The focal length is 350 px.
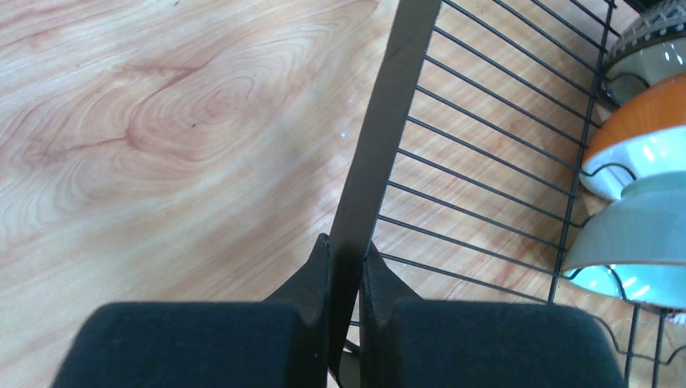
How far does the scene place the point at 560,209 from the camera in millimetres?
256

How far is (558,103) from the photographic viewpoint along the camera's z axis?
25.3 cm

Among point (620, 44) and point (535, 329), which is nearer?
point (535, 329)

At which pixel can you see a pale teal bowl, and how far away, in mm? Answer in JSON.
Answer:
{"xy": [638, 234], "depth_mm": 195}

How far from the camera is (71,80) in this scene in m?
0.144

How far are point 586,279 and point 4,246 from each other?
331mm

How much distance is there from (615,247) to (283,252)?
0.630 ft

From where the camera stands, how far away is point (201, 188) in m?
0.163

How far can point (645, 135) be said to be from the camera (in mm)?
201

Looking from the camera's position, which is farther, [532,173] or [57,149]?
[532,173]

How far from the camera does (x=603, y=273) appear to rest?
0.822 ft

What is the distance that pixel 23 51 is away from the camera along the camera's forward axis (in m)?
0.138

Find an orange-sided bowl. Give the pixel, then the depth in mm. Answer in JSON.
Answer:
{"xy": [638, 128], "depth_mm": 206}

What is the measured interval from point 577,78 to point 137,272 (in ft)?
1.038

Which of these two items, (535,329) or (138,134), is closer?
(535,329)

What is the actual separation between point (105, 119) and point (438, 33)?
0.611ft

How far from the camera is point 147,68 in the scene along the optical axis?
6.11 inches

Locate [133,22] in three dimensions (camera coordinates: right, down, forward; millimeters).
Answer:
(-96, -78, 153)

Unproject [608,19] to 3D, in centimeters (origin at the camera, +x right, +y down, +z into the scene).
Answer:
(20.5, -14.1, 27.2)
